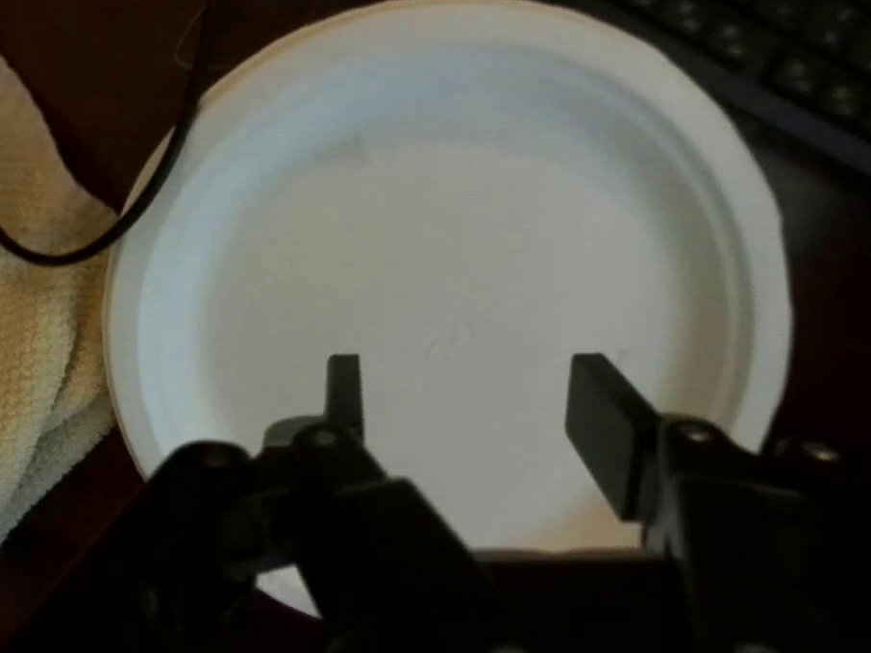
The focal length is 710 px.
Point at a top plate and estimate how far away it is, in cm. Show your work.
Location: (464, 204)
Edges: (161, 197), (788, 338)
Apparent span = √((788 − 161)² + (338 − 197)²) = 643 px
Physical span ≈ 23.5 cm
Depth = focal length × physical span ÷ apparent span = 710 × 23.5 ÷ 643 = 25.9 cm
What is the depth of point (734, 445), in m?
0.123
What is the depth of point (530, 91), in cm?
24.1
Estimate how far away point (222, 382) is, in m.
0.277
